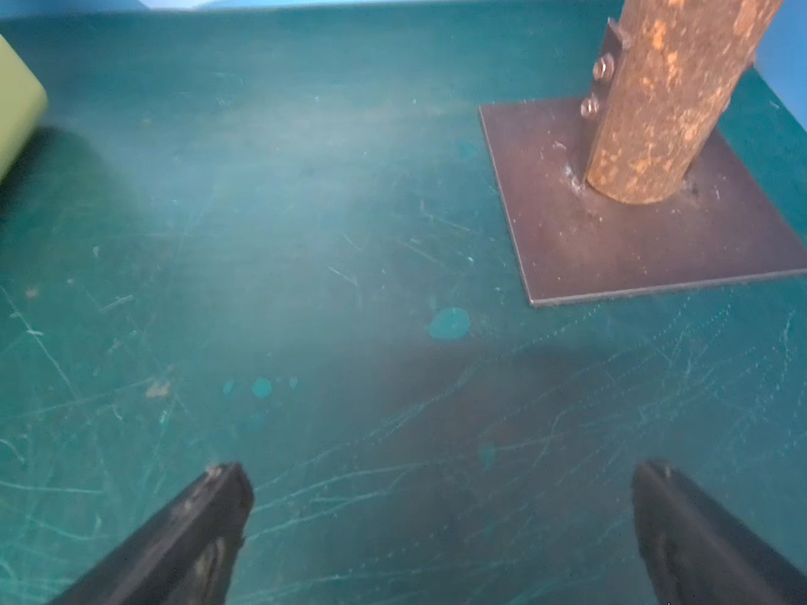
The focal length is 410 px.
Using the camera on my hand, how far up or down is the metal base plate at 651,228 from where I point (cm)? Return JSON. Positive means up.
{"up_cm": 0.6}
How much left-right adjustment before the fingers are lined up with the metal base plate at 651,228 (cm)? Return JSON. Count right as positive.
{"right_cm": 11.7}
